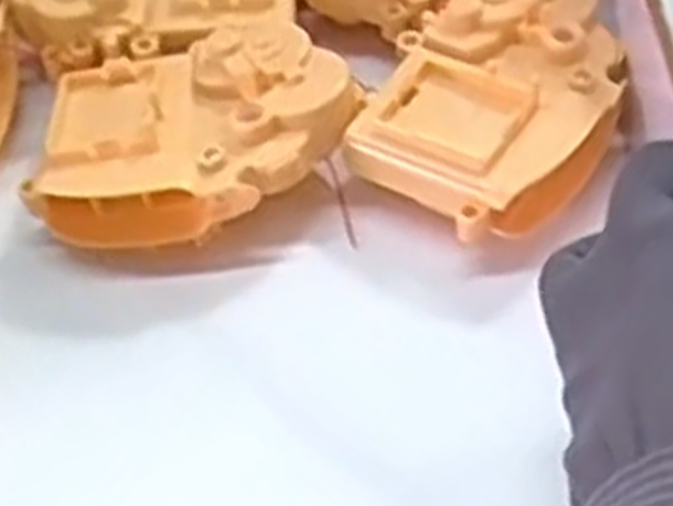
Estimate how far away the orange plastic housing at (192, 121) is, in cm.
39.3
